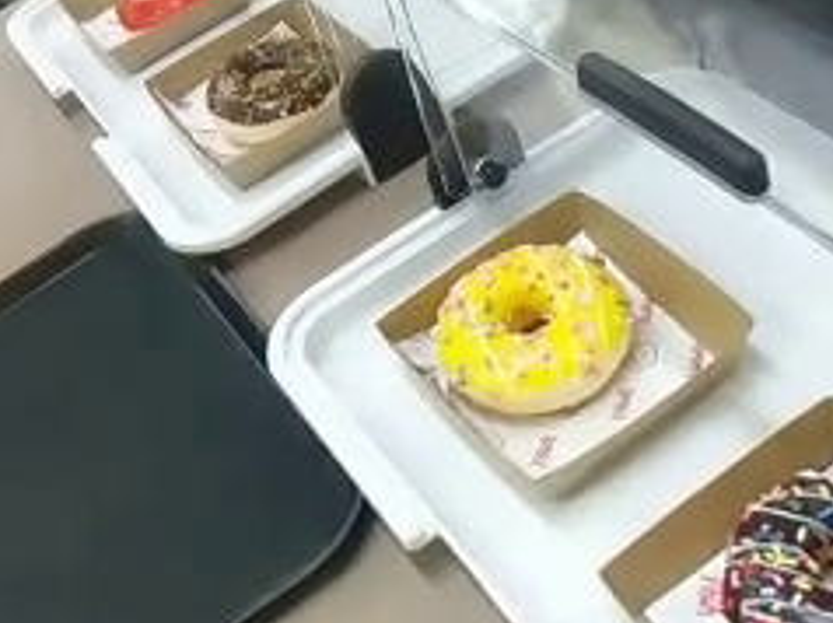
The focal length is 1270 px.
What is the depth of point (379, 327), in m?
0.638
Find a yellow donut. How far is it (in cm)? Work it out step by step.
Location: (537, 327)
Opposite edges: (439, 330), (631, 330)
Size in pixels = 631 - 439 = 192 px
Actual size ~ 9.2 cm
Depth = focal length * actual size / size in pixels = 1270 * 9.2 / 192 = 60.9 cm
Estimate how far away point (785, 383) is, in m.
0.560
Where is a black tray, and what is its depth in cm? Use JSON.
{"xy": [85, 488], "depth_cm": 65.5}
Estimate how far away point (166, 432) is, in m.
0.664
